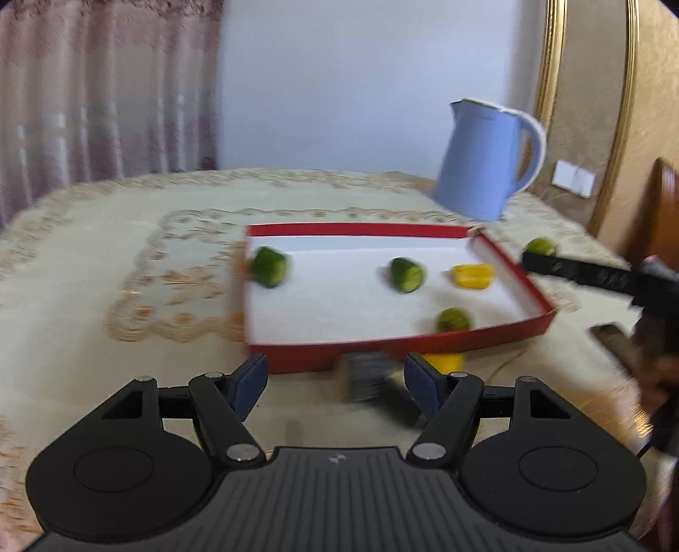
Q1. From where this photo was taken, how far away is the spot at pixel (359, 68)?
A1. 0.997 meters

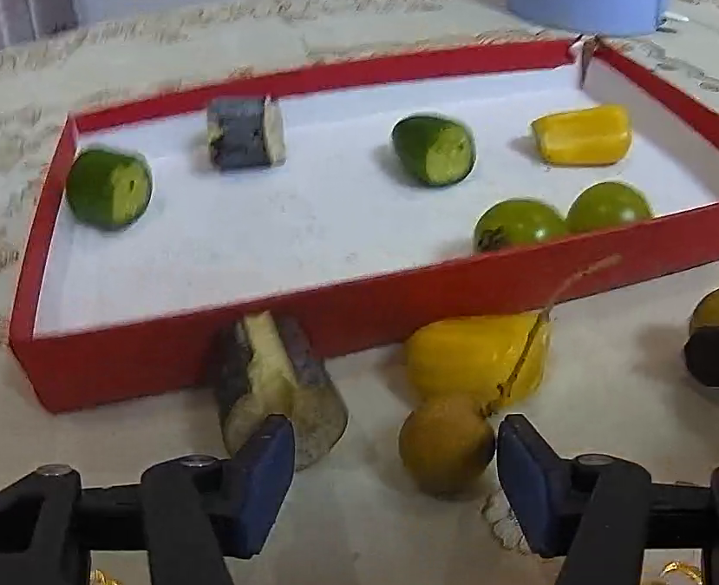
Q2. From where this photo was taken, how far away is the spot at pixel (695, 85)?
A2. 0.405 meters

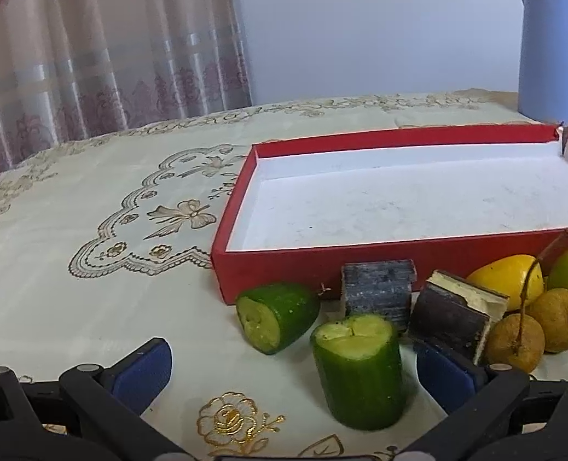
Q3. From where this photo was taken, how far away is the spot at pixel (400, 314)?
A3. 0.169 meters

